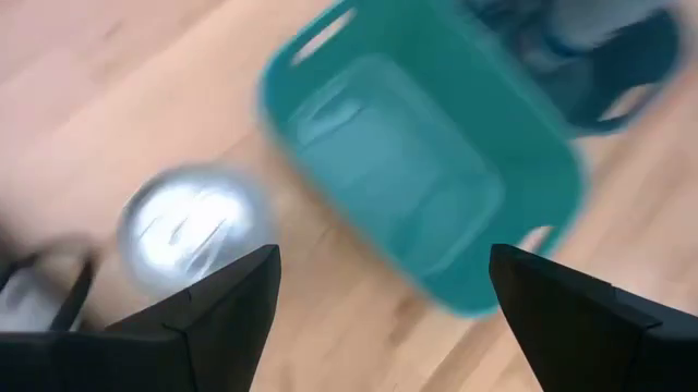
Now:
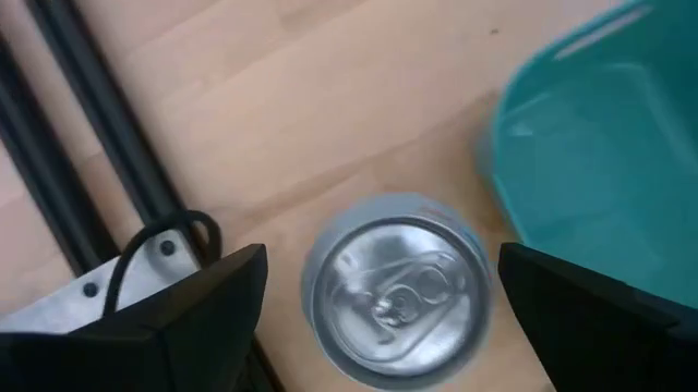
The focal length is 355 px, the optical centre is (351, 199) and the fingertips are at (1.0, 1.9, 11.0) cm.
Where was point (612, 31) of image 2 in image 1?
[337, 30]
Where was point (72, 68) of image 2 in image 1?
out of view
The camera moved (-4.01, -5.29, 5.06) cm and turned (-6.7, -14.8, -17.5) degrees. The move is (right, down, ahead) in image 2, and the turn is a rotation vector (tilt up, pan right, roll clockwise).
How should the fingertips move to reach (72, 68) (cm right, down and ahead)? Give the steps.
In image 1: out of view, so can't triangulate
Estimated depth: about 21.4 cm
Right of the camera: about -17.1 cm
Down from the camera: about -8.1 cm
Offset = (right, down, depth) - fingertips = (-17.1, -8.1, 21.4) - (1.0, 1.9, 11.0) = (-18.1, -10.0, 10.4) cm
If I closed now, would that point be between the fingertips? no
